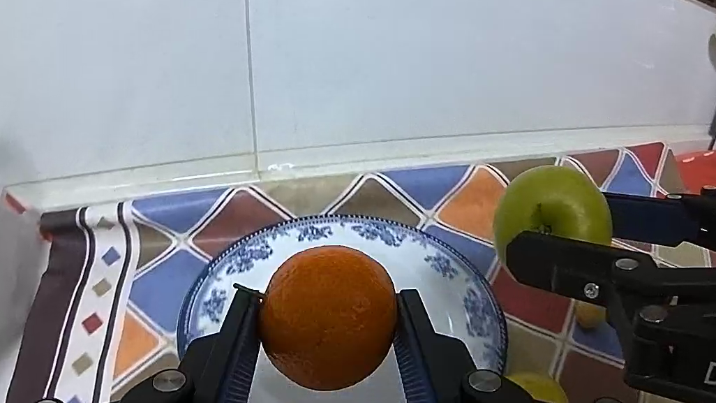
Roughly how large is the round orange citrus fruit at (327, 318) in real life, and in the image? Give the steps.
True span: about 3.8 cm
Endpoints: (311, 389), (344, 247)
Span in pixels = sqrt((344 - 311)^2 + (389 - 247)^2) = 146 px
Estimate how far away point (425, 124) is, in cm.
38.4
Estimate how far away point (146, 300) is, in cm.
29.7
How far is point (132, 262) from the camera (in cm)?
32.9
